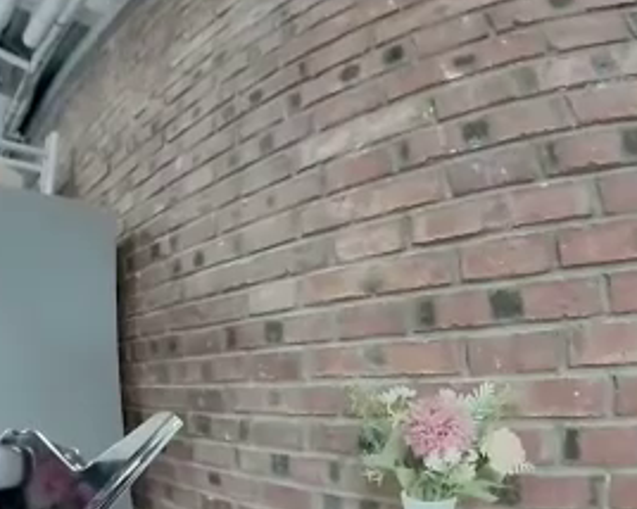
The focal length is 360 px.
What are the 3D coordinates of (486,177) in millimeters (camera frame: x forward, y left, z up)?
(488, -228, 111)

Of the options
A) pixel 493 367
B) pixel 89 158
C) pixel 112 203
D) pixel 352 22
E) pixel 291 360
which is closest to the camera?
pixel 493 367

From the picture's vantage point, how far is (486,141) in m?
0.496

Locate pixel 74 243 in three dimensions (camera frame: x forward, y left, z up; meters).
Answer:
(0.743, 0.564, 0.050)

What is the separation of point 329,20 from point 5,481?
2.748ft

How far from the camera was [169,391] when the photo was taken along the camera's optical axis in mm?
739

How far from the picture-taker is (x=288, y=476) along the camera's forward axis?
1.768 ft

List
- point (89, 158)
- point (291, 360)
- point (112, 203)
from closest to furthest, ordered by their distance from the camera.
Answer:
point (291, 360)
point (112, 203)
point (89, 158)

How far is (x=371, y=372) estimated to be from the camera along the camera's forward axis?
51.1 centimetres

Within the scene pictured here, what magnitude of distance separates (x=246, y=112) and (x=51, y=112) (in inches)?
64.41

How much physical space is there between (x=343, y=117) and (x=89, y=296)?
2.191 ft

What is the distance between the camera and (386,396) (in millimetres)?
391

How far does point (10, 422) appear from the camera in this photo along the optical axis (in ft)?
1.651

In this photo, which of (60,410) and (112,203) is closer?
(60,410)

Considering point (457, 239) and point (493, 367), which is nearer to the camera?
point (493, 367)

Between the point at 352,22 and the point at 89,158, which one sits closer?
the point at 352,22

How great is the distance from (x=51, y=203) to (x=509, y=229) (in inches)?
35.33

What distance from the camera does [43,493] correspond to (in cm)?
13.6

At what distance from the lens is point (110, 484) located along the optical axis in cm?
15.1

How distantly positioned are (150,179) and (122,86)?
51.4cm

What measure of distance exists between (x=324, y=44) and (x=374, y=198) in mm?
350

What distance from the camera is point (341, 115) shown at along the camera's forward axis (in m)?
0.633

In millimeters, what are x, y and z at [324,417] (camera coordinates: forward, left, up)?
(531, -13, -257)
